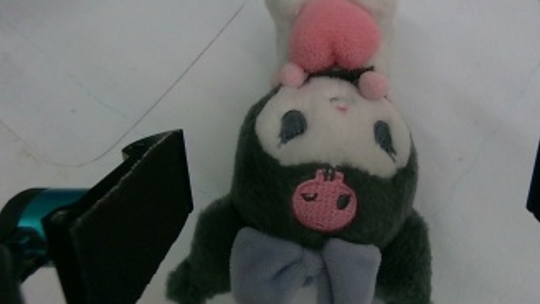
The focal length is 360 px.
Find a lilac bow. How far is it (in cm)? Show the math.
Location: (274, 266)
Edges: (232, 267), (374, 289)
Apparent size = sqrt((374 - 232)^2 + (289 - 267)^2) = 144 px
Actual size: about 4.3 cm
Depth = focal length * actual size / apparent size = 360 * 4.3 / 144 = 10.8 cm
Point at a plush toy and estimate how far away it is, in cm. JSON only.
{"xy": [314, 223], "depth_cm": 10.4}
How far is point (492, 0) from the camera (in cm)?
16.9
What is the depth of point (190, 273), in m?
0.122
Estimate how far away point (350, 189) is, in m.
0.104
